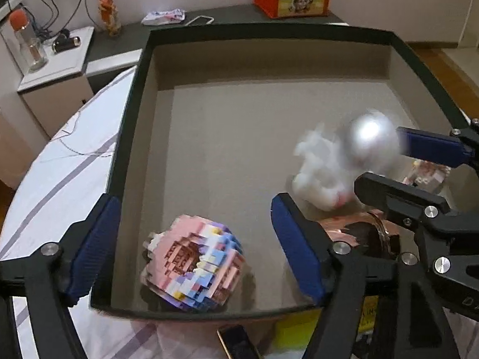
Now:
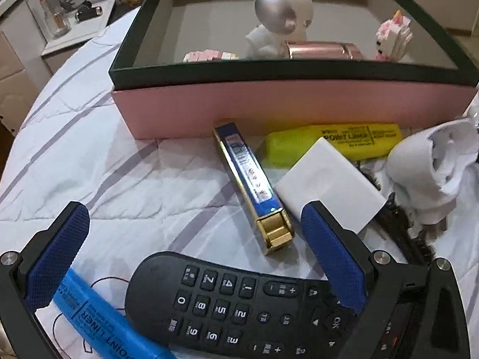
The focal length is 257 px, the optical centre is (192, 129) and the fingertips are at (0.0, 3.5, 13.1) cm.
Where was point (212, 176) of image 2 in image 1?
out of view
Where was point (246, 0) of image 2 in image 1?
[245, 80]
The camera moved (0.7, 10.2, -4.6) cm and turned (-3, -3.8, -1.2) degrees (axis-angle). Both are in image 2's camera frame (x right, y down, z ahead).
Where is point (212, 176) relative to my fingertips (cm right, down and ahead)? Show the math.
Same point in image 1: out of view, so can't triangulate
Estimated depth ≈ 15.0 cm
Right of the camera = (x - centre x) × depth / focal length = (212 - 192) × 15.0 / 257 = 1.2 cm
Down from the camera = (y - centre y) × depth / focal length = (176 - 129) × 15.0 / 257 = 2.7 cm
Offset = (right, down, depth) - fingertips = (1.2, 2.7, 15.0) - (0.0, 3.5, 13.1) = (1.2, -0.8, 1.9) cm
If I closed now, would that point be between the fingertips? no
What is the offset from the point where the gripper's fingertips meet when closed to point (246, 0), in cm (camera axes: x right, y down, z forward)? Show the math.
Same point in image 1: (245, 80)
Lens distortion: too large to triangulate
Estimated depth ≈ 29.2 cm
Right of the camera ≈ 6.9 cm
Down from the camera ≈ -16.5 cm
Offset = (right, down, depth) - fingertips = (6.9, -16.5, 29.2) - (0.0, 3.5, 13.1) = (6.9, -20.0, 16.1) cm
If I closed now, would that point be between the fingertips? no
